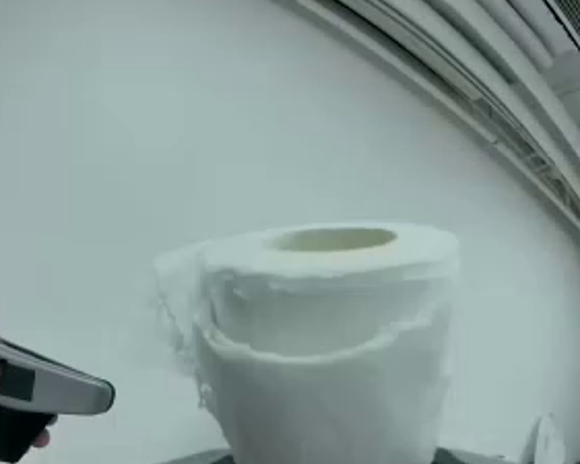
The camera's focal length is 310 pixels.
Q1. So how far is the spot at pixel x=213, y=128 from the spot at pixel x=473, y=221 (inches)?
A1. roughly 55.6 inches

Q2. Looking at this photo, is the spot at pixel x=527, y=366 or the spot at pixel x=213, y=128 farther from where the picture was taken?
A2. The spot at pixel x=527, y=366, it's more distant.

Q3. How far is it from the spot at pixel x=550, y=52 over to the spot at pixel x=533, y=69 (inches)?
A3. I'd say 5.2 inches.

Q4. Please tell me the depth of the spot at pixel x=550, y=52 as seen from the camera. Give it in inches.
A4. 44.3 inches or so.

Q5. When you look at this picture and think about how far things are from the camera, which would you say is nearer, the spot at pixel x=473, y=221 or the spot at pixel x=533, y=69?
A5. That would be the spot at pixel x=533, y=69.

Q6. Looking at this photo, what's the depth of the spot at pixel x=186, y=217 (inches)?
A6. 42.3 inches.

